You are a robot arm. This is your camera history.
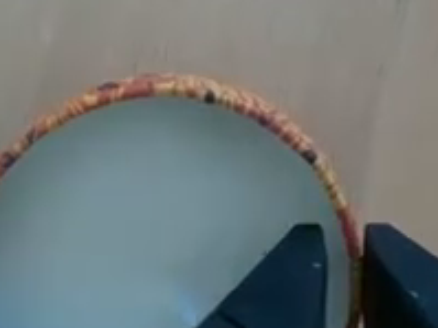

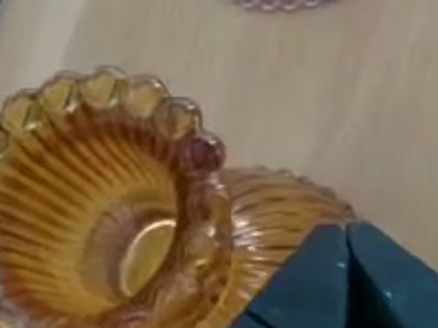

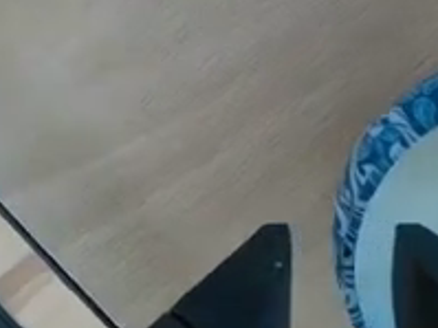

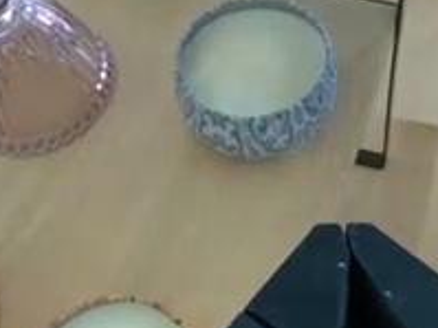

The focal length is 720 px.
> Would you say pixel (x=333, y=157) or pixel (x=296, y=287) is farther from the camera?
Pixel (x=333, y=157).
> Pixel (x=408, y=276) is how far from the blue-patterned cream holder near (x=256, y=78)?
18.8 cm.
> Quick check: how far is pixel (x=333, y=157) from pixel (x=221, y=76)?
5.4 cm.
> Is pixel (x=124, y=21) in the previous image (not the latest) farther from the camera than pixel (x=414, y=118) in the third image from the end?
No.
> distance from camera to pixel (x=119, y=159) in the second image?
9.5 cm.
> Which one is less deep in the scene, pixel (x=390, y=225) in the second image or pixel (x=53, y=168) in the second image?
Pixel (x=53, y=168) in the second image.
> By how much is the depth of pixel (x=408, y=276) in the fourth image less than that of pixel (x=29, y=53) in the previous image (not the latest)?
6.6 cm.
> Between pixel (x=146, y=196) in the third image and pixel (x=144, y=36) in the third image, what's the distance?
3.4 cm.
